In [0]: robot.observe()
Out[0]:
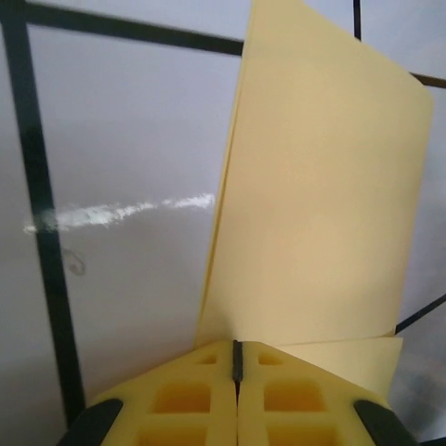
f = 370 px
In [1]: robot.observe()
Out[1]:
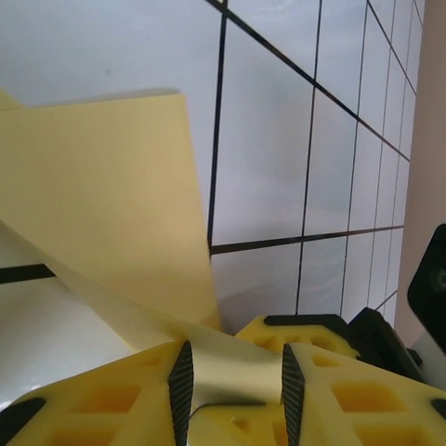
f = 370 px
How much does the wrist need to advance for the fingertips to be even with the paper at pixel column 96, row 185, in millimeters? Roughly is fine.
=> 33
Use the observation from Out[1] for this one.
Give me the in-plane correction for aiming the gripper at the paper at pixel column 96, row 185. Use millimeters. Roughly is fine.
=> left by 42, up by 35
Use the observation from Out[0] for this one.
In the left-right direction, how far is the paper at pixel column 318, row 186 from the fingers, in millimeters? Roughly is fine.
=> right by 25
